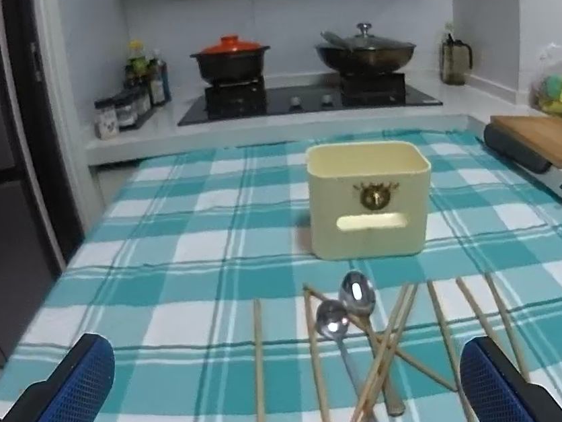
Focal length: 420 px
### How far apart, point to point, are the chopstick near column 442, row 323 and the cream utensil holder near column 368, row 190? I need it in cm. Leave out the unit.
18.7

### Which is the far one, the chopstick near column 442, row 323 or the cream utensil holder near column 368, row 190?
cream utensil holder

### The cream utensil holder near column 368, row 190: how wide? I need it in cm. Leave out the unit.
15.5

